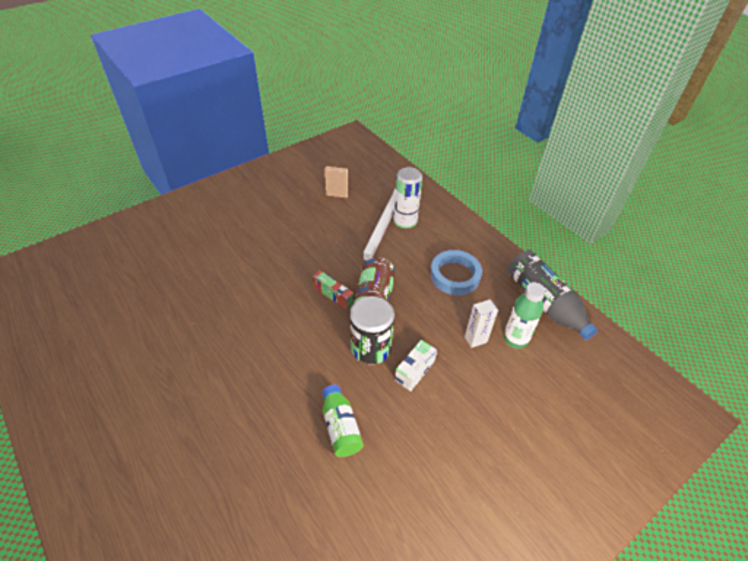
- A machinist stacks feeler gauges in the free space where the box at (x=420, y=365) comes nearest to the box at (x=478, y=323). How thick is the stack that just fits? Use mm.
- About 78 mm.
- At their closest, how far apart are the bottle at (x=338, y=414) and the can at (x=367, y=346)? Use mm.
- About 72 mm.
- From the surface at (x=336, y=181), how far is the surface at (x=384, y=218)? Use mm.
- About 149 mm.
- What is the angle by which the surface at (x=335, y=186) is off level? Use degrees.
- About 90°.
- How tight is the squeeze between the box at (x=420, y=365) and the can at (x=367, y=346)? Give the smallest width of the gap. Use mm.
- About 38 mm.
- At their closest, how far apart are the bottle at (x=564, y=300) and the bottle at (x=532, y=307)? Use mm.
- About 49 mm.
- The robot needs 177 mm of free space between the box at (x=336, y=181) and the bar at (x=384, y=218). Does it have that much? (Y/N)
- N.
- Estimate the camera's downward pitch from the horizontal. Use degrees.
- About 49°.
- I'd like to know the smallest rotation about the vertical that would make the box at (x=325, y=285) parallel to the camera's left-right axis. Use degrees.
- About 39°.
